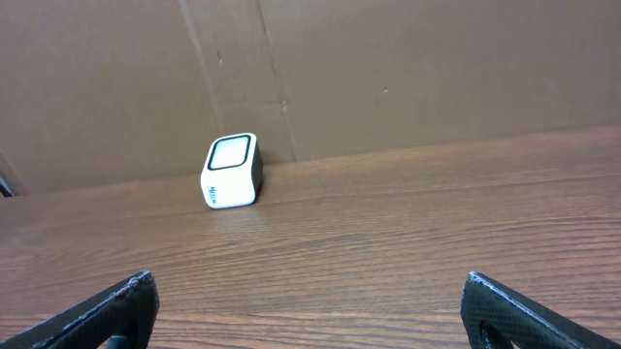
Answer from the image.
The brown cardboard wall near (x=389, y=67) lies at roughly fifty-five centimetres from the camera.
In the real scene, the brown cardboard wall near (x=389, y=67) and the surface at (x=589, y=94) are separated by thirty-three centimetres, point to point.
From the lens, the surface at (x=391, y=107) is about fifty-eight centimetres away.
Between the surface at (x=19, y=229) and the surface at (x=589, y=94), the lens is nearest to the surface at (x=589, y=94).
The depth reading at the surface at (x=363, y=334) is twenty-eight centimetres.
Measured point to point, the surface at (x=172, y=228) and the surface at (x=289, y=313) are twenty-nine centimetres apart.
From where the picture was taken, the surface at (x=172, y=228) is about fifty-one centimetres away.
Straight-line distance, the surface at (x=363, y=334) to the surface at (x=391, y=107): forty-two centimetres.
